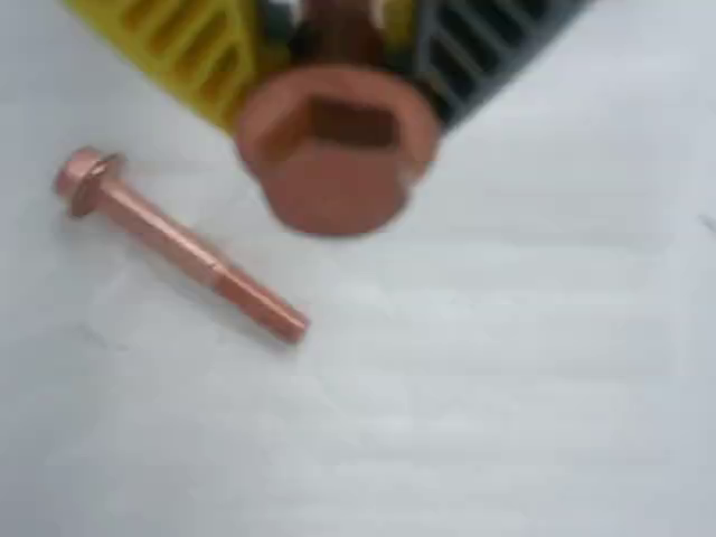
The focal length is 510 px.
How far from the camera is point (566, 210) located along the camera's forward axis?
0.255m

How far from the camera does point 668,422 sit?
0.846ft

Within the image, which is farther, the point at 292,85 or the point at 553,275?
the point at 553,275

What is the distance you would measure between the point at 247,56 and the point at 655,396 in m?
0.267

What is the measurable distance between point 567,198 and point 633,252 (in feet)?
0.137

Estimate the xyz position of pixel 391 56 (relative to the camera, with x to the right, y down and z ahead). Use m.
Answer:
(0.007, -0.032, 0.080)

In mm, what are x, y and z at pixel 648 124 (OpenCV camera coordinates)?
(147, -67, 248)

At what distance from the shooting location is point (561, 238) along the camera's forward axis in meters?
0.256

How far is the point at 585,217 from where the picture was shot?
25.4cm

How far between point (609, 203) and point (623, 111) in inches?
1.76

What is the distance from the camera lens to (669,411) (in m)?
0.257

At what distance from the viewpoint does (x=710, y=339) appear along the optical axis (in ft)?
0.830

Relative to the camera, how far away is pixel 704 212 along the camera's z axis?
248 mm

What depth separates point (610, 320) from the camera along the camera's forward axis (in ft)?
0.844

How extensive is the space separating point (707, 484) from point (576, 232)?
5.76 inches

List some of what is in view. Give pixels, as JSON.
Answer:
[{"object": "loose bolt", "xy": [180, 247]}]
